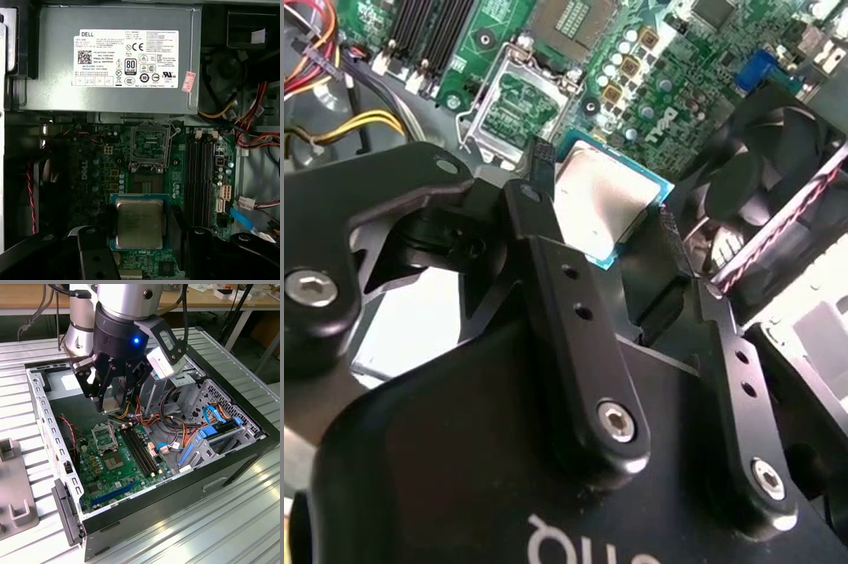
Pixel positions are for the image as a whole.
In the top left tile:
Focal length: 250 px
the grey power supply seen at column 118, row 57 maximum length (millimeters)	119
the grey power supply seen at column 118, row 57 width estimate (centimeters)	8
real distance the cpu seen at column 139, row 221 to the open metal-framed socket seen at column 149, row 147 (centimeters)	18
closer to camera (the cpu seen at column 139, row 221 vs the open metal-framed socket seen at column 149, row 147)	cpu
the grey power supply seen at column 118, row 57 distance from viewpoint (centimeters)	18
